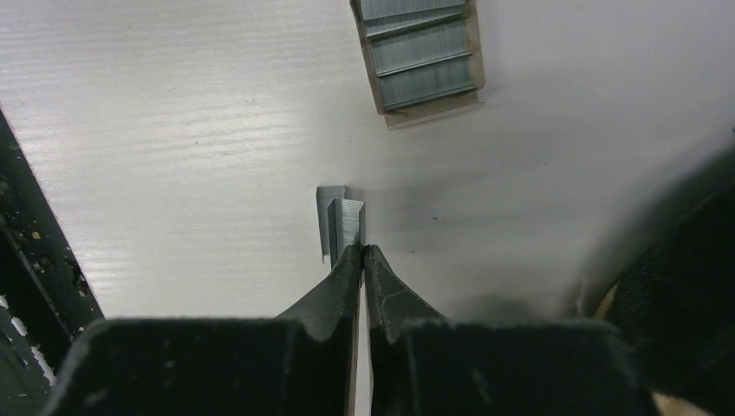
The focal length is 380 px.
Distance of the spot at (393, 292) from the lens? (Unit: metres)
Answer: 0.094 m
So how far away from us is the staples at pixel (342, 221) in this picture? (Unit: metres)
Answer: 0.147 m
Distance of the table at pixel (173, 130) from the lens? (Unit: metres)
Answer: 0.153 m
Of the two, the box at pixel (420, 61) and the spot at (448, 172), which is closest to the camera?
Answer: the box at pixel (420, 61)
